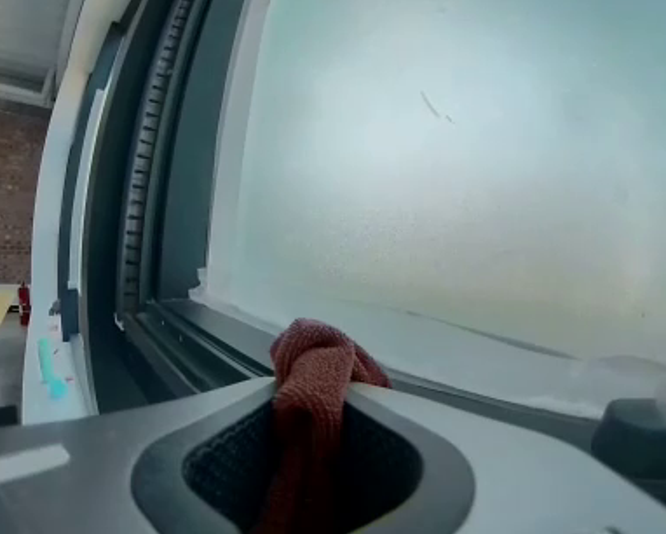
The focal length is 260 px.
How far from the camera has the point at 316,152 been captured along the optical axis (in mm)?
186

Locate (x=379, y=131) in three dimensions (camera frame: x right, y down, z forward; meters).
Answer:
(0.031, -0.088, 0.158)

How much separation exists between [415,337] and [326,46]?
232 mm

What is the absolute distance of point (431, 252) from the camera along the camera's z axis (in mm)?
144

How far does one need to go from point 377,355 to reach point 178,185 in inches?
9.31

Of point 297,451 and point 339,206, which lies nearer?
point 297,451

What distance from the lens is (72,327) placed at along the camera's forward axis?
1.262 metres

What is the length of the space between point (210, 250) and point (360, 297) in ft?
0.595

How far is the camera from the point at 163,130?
20.8 centimetres

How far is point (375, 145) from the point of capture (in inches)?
6.30

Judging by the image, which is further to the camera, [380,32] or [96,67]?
[96,67]

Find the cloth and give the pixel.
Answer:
[299,498]

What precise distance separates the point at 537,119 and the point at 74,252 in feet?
7.029

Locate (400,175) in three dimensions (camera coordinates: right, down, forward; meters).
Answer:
(0.041, -0.055, 0.152)

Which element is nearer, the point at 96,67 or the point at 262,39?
the point at 262,39

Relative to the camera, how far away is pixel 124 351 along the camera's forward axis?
23.7 centimetres

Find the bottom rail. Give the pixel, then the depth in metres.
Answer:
(487, 365), 0.127 metres

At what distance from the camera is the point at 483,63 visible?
0.118m

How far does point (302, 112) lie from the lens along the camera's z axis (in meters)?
0.193
